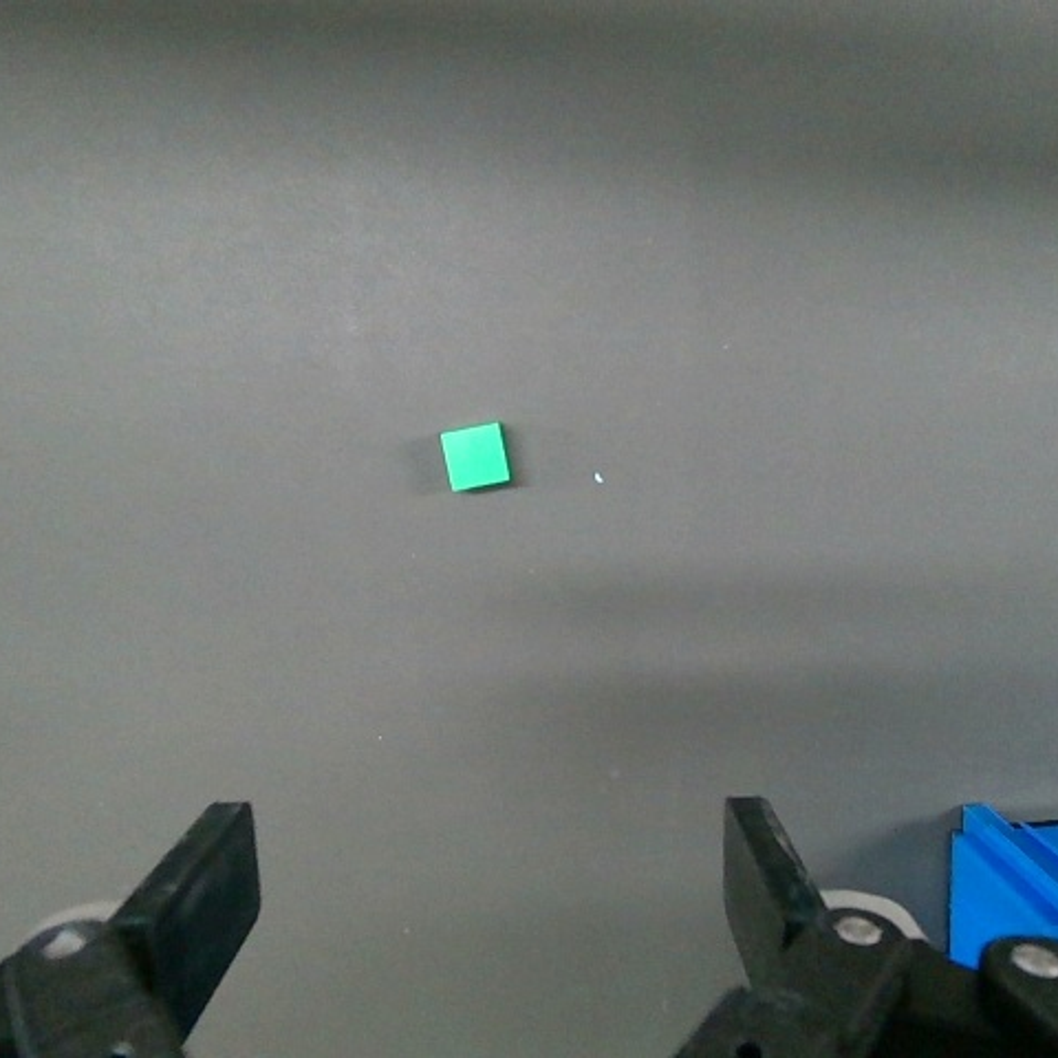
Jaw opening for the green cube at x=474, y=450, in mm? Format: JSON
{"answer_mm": 37}

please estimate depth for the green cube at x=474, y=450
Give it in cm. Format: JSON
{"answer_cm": 52.9}

